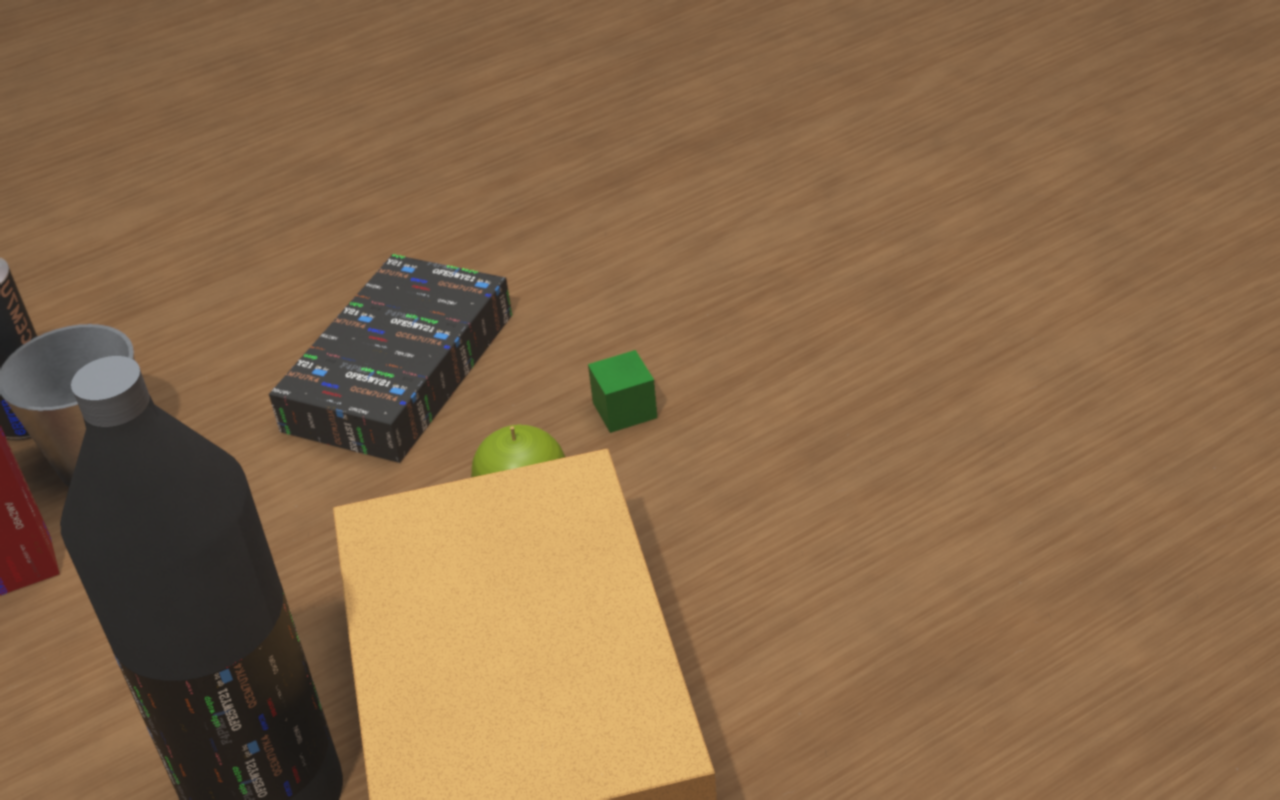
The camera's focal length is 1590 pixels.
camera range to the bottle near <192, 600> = 74 cm.
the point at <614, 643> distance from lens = 86 cm.
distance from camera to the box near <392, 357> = 114 cm.
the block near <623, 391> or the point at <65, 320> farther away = The point at <65, 320>.
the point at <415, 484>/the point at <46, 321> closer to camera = The point at <415, 484>.
